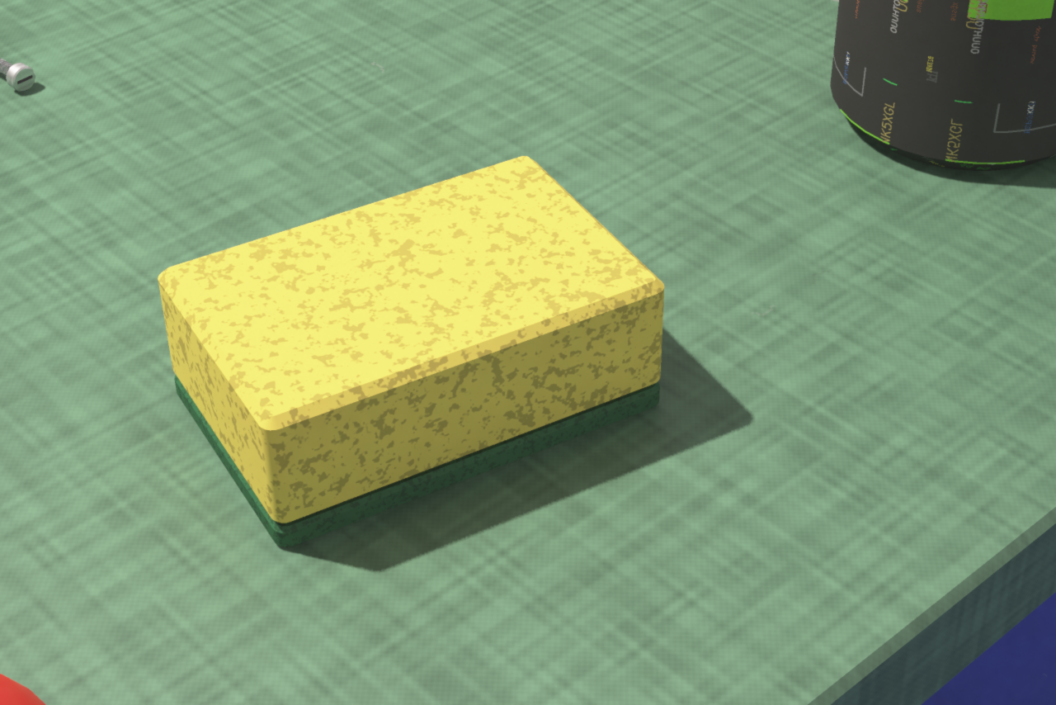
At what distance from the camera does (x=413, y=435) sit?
392mm

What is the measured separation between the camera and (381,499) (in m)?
0.397

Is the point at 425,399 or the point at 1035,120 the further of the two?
the point at 1035,120

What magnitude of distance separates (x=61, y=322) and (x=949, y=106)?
0.231 meters

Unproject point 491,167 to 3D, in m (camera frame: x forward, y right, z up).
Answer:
(0.441, -0.009, 0.043)

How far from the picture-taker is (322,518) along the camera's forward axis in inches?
15.43

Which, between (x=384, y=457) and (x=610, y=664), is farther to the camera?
(x=384, y=457)

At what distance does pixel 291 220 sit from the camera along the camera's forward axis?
0.487 meters

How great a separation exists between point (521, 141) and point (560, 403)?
0.418 feet

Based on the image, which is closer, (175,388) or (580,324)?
(580,324)

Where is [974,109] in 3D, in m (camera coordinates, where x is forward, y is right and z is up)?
(0.484, 0.115, 0.063)

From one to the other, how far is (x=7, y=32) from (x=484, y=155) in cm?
16.2

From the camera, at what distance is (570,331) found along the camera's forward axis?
39.8cm

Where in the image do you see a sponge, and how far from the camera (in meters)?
[410,345], 0.389 meters

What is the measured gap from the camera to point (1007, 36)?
0.470 metres

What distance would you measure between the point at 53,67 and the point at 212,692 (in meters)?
0.252

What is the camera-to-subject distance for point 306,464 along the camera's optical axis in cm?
38.1

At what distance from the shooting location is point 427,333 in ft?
1.286
